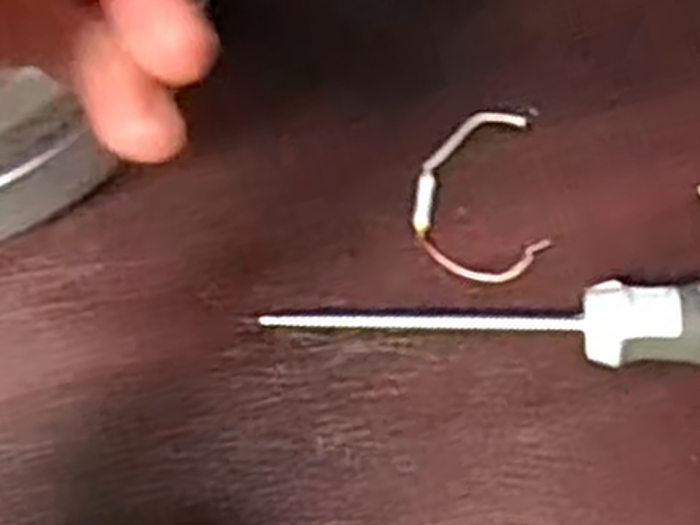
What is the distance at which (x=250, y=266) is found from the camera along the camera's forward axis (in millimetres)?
371

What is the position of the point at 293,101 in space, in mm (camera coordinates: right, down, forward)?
(-18, -53, 391)

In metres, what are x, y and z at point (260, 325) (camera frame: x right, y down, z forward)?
(-0.026, 0.019, 0.361)

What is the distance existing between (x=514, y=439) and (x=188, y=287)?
11.0 centimetres

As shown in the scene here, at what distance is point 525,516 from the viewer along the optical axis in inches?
13.00

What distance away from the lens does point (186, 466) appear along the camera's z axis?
1.141 ft

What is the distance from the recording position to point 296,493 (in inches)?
13.44

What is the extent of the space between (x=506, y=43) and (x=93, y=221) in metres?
0.144

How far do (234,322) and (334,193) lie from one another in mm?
52

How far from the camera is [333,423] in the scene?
0.348 meters

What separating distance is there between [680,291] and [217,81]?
0.544ft

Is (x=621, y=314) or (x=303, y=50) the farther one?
(x=303, y=50)

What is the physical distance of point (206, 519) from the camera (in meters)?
0.341

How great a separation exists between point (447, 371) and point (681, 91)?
0.400ft

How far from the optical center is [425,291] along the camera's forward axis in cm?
36.0

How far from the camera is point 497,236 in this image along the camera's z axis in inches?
14.26

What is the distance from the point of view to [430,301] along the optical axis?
35.8 centimetres

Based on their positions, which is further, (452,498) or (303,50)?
(303,50)

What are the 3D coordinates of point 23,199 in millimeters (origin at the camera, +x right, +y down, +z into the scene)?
(-101, -20, 381)

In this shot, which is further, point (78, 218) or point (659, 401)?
point (78, 218)

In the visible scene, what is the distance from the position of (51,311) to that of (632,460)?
7.02 inches
